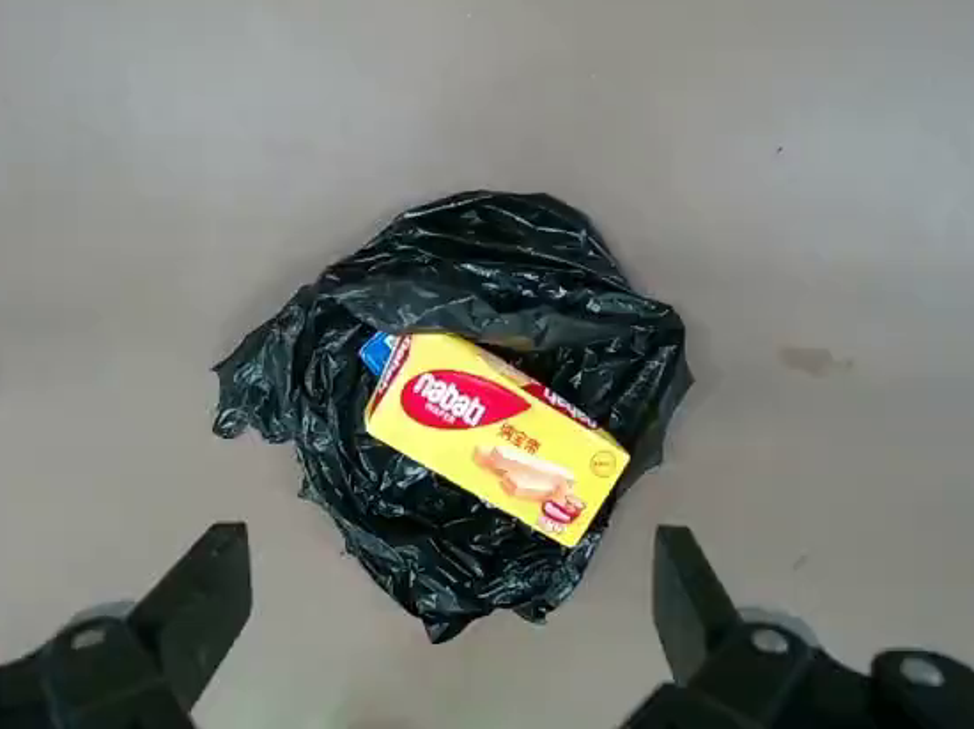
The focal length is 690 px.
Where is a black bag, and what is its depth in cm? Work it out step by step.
Pixel: (514, 273)
Opposite edges: (342, 533), (610, 256)
Size in pixels = √((610 - 342)² + (533 - 256)²) = 385 px
Actual size ≈ 33.4 cm
Depth = focal length × actual size / size in pixels = 690 × 33.4 / 385 = 59.9 cm
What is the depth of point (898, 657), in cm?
9.4
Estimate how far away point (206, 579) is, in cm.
12.2
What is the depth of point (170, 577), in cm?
12.5
